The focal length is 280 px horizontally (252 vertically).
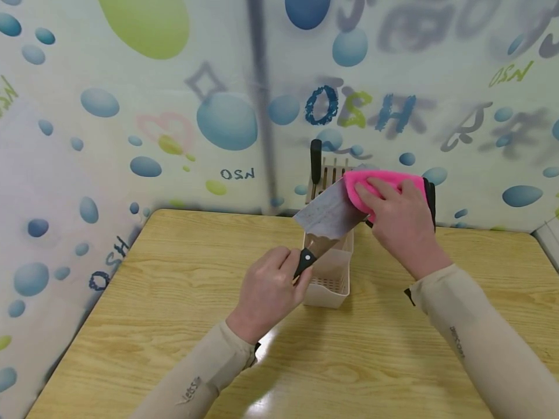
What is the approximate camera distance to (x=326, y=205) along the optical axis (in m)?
0.446

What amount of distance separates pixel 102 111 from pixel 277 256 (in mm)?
464

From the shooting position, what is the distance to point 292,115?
0.518 m

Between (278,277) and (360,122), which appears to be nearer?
(278,277)

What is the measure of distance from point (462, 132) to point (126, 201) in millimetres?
750

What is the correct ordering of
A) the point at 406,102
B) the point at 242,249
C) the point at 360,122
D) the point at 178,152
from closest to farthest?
the point at 406,102 < the point at 360,122 < the point at 178,152 < the point at 242,249

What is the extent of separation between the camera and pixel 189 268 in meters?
0.648

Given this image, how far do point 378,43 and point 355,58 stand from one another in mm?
39

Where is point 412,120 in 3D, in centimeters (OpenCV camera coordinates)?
(24.6, -18.2, 50.1)

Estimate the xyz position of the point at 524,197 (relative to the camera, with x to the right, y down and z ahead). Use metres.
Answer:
(0.517, -0.028, 0.564)

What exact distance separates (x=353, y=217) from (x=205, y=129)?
0.347 metres

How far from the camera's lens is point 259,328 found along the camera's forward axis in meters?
0.350

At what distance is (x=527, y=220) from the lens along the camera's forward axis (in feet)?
2.116

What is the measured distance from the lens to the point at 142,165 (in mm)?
651

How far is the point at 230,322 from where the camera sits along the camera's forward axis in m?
0.359

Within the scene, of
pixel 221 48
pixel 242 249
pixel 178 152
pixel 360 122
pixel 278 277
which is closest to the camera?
pixel 278 277

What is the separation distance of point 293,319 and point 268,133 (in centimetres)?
41.8

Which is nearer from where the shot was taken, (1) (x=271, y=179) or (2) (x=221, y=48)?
(2) (x=221, y=48)

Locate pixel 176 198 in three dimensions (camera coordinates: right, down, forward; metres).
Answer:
(-0.283, -0.033, 0.770)

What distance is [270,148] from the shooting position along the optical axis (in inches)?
22.88

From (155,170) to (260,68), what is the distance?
37.7cm

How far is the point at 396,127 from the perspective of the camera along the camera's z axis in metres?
0.517

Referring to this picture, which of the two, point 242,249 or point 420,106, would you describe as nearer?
point 420,106
